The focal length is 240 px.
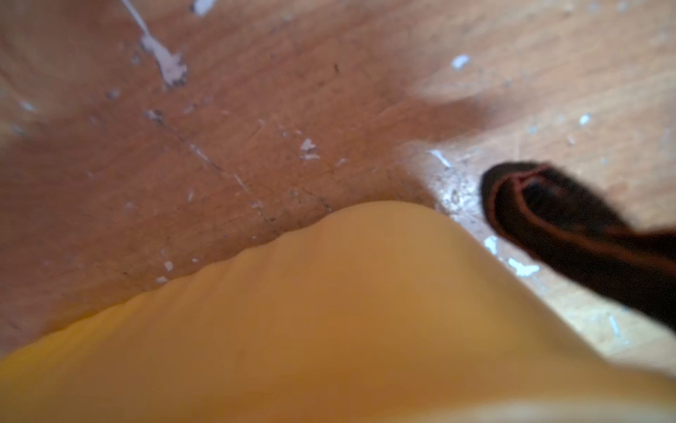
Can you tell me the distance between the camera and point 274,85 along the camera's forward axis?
6.7 cm

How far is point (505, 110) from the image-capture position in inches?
2.88

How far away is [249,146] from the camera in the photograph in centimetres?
7.4

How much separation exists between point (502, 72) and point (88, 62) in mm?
115

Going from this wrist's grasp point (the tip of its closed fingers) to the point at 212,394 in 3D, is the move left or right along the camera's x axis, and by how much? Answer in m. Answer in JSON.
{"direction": "left", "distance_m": 0.028}

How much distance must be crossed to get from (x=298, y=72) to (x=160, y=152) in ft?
0.16

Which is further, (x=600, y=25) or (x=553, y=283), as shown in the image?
(x=553, y=283)

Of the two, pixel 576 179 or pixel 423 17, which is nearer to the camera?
pixel 423 17

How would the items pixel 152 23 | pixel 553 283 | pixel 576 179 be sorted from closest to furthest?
pixel 152 23 < pixel 576 179 < pixel 553 283

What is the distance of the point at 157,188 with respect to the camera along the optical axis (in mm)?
79

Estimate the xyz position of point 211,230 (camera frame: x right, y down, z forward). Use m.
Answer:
(-0.047, 0.008, 0.087)

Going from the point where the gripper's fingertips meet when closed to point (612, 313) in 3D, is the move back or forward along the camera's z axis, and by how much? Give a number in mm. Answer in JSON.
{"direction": "forward", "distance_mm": 21}

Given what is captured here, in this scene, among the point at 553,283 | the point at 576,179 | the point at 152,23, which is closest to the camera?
the point at 152,23

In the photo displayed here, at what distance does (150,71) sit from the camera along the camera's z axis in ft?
0.21

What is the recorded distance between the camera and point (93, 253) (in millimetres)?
89

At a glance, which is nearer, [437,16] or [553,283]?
[437,16]

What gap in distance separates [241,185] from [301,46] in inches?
1.72

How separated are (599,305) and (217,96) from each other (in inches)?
7.20

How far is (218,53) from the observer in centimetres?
6.4

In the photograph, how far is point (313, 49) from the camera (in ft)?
0.21

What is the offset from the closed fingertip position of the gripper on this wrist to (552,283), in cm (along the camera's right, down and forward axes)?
(9.6, -1.8, 1.1)

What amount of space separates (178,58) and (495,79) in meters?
0.09

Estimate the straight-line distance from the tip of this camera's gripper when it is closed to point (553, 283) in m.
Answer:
0.10

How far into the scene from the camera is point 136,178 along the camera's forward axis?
0.253 feet

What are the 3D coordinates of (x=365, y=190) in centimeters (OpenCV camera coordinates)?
(0.9, -0.5, 8.3)

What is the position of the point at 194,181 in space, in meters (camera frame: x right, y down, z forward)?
(-0.048, -0.008, 0.079)

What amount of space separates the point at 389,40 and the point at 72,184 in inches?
4.24
